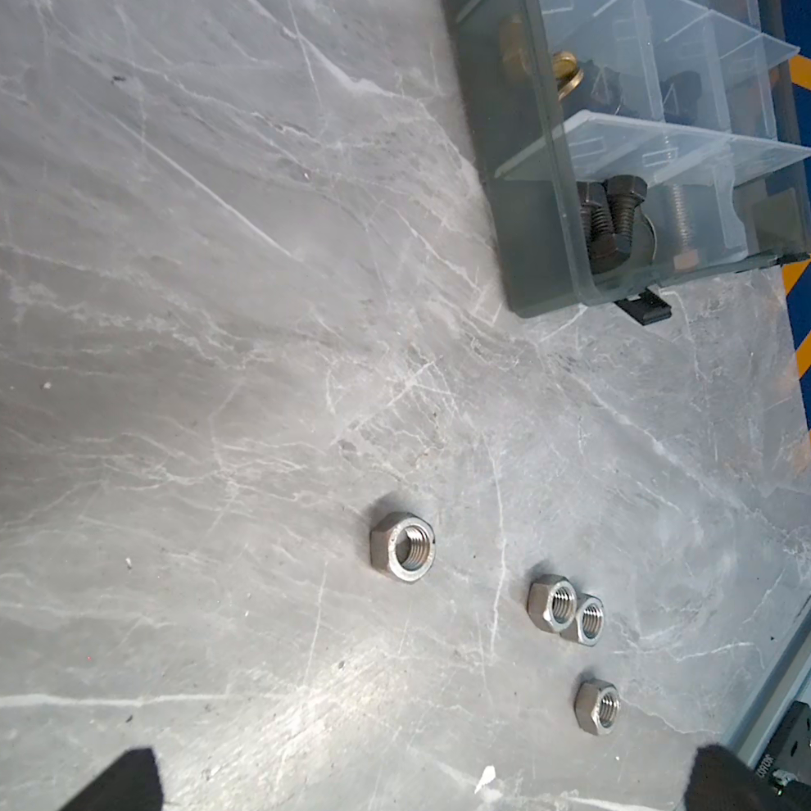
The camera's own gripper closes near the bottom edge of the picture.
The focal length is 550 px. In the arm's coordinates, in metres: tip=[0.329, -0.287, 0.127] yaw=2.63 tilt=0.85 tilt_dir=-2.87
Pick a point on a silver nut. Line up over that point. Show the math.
Silver nut: at (400, 538)
Going straight down, the gripper lands at: (221, 659)
Error right in the picture ≈ 0.068 m
Error up in the picture ≈ 0.035 m
Picture right, in the arm's axes = (cos(yaw), sin(yaw)) = (cos(2.63), sin(2.63)) = (-0.872, 0.490)
Picture up, in the arm's axes = (-sin(yaw), cos(yaw)) = (-0.490, -0.872)
Move = error right × picture right + error up × picture up = 0.068 × (-0.872, 0.490) + 0.035 × (-0.490, -0.872) = (-0.076, 0.003) m
Goal = tip + move = (0.329, -0.287) + (-0.076, 0.003) = (0.253, -0.284) m
Length of the move = √((-0.076)² + 0.003²) = 0.076 m
Lined up already (within 0.02 m)? 0.076 ≥ 0.02, so no
